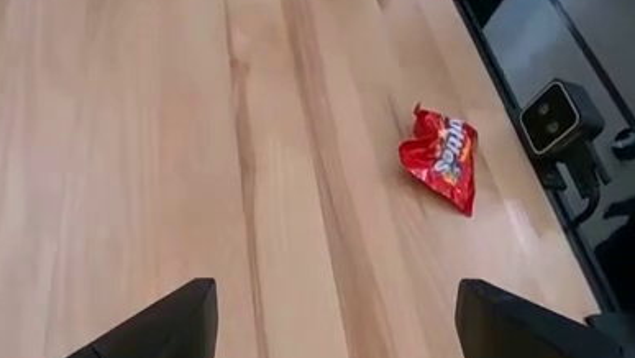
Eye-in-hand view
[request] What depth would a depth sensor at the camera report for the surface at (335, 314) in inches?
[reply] 10.8 in
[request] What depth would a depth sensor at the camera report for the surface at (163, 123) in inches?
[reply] 12.3 in
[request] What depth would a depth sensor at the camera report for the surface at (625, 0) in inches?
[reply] 126.1 in
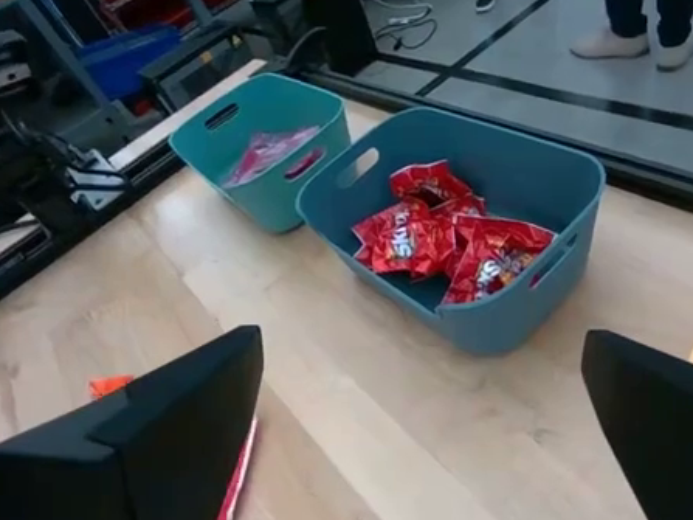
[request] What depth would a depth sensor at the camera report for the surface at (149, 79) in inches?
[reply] 87.2 in
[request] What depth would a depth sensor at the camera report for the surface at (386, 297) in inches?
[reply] 15.4 in
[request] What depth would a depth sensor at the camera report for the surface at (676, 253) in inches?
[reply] 12.9 in
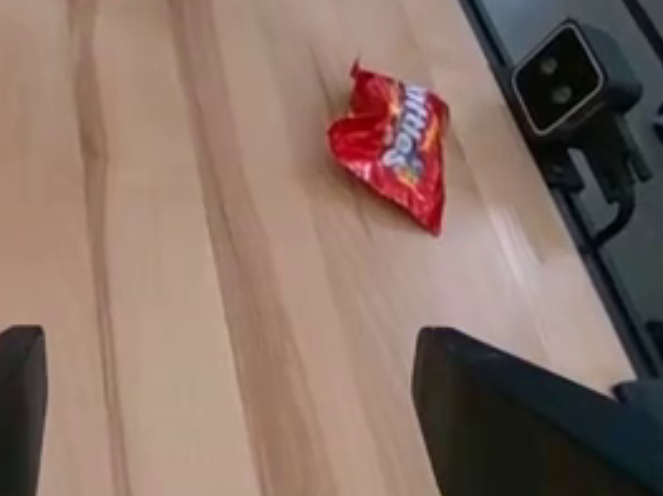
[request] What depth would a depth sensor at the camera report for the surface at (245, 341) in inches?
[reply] 11.4 in
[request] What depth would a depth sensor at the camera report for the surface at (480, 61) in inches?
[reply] 18.1 in
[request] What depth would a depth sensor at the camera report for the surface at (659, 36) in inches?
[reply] 102.4 in
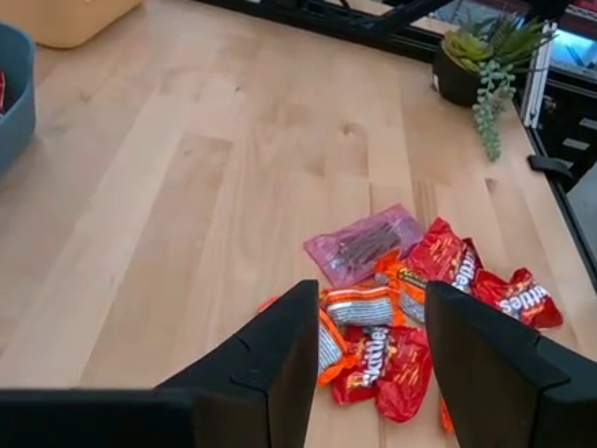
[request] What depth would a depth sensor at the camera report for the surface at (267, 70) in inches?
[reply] 21.5 in
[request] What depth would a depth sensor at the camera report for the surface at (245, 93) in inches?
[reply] 19.9 in
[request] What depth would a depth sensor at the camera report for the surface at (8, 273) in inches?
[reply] 12.3 in
